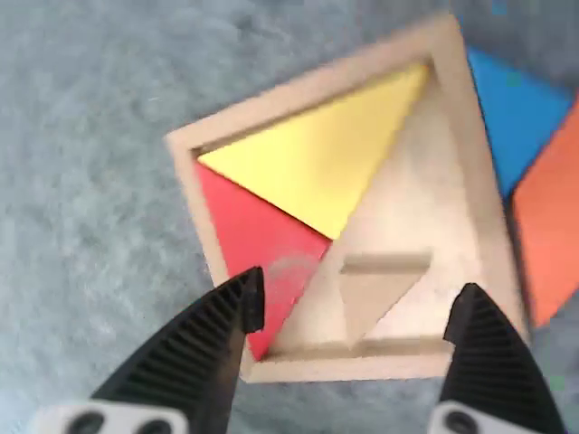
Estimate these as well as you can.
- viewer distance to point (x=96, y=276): 229 millimetres
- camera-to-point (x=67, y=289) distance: 241 millimetres
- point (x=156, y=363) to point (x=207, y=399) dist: 14 millimetres
